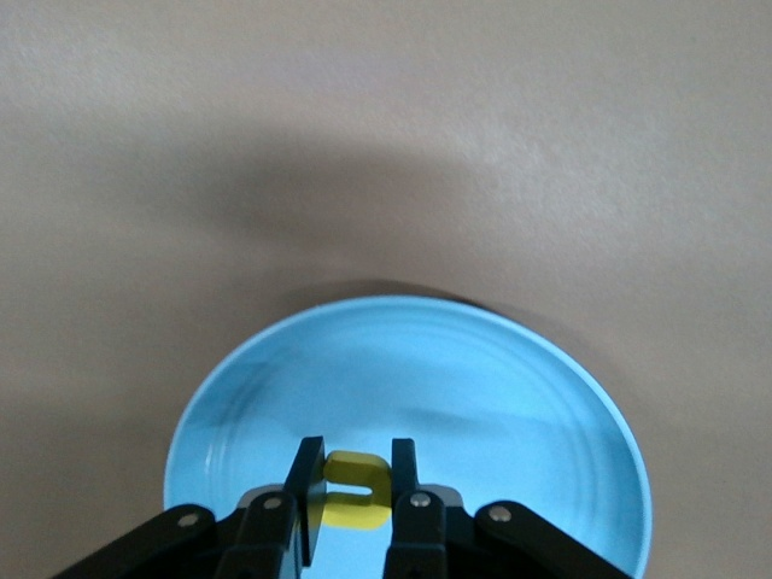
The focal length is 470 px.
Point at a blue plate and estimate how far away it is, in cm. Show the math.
Pixel: (508, 421)
Edges: (198, 390), (640, 452)
Size in the image = √((640 − 198)² + (452 − 390)²) = 446 px
Real size ≈ 16.8 cm
Distance = focal length × real size ÷ size in the image = 470 × 16.8 ÷ 446 = 17.7 cm
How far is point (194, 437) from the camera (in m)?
0.190
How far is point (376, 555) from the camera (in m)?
0.215
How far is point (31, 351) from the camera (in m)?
0.209
